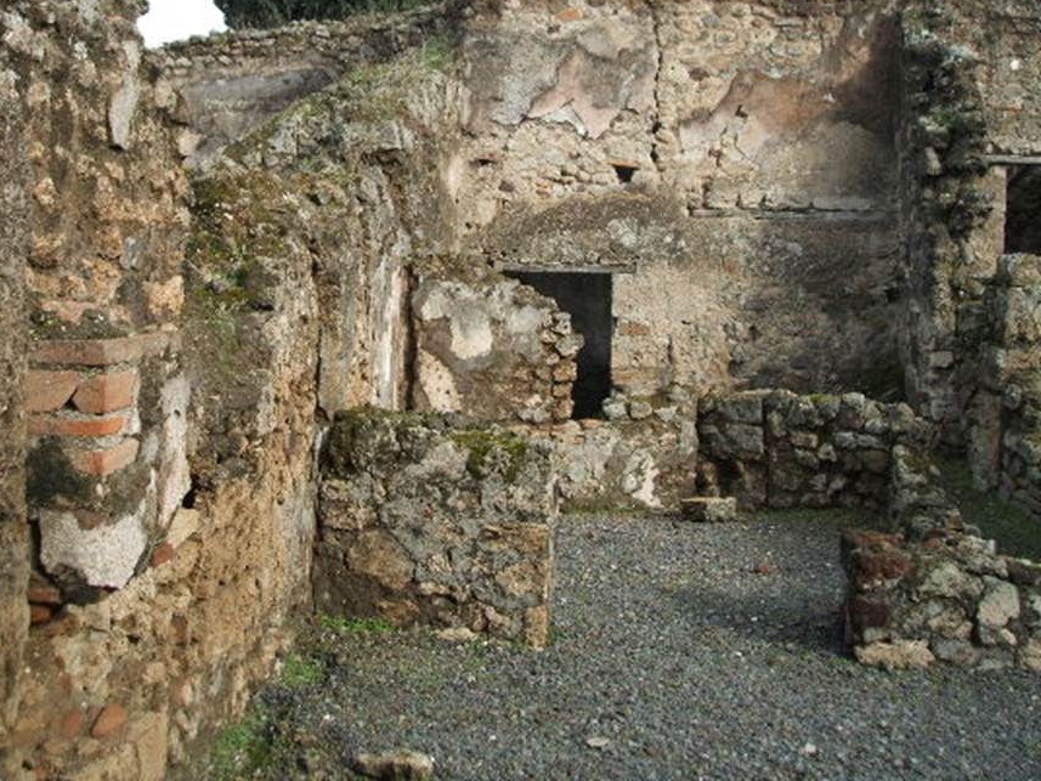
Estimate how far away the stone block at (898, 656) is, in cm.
497.3
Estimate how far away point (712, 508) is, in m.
7.54
